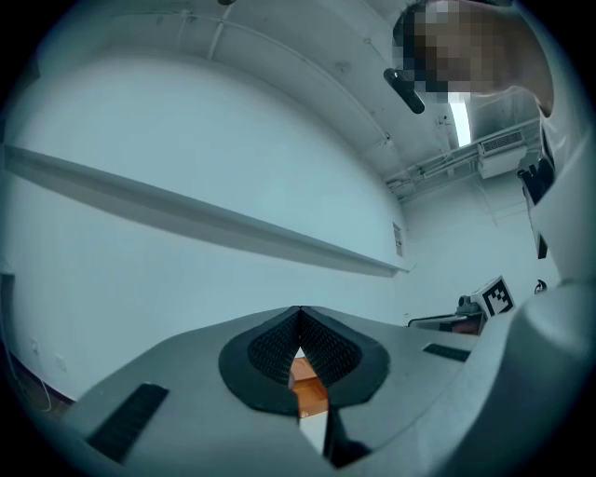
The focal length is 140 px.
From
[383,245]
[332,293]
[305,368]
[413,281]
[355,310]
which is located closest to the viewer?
[305,368]

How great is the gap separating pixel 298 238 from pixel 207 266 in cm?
61.1

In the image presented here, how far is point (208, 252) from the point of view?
2.290ft

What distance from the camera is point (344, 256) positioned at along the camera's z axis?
136.1 cm

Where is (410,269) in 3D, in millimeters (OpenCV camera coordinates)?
(2161, 621, 2279)

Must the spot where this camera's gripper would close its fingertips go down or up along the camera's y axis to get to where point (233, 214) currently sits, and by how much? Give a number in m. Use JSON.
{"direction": "up", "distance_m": 0.178}

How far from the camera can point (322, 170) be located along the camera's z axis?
119.8cm

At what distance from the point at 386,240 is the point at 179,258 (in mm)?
2128

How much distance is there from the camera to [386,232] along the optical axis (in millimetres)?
1806

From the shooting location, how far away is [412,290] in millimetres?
2158

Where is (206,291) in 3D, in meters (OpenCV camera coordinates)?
(-0.496, 0.286, 0.647)

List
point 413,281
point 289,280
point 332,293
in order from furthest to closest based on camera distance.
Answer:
point 413,281 > point 332,293 > point 289,280

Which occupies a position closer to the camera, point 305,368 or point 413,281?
point 305,368

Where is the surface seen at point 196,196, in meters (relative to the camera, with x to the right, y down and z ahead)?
(-0.492, -0.202, 0.578)

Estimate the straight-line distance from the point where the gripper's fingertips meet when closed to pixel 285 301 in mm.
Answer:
884

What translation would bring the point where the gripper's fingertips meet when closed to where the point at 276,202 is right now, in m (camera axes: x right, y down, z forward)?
(-0.147, -0.269, 0.726)

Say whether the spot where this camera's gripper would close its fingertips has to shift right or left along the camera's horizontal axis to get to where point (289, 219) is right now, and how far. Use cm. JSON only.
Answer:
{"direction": "left", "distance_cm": 6.9}

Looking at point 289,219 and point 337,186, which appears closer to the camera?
point 289,219

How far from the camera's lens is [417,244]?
7.576 feet

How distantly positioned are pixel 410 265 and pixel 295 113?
10.207 ft

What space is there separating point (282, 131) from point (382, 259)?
1.71 meters

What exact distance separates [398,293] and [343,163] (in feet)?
7.43

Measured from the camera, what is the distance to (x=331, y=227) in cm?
109.5

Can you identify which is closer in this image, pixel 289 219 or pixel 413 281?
pixel 289 219

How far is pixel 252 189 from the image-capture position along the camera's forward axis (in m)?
0.76

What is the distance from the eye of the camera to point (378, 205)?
1829 millimetres

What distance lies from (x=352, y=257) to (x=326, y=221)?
62.1 cm
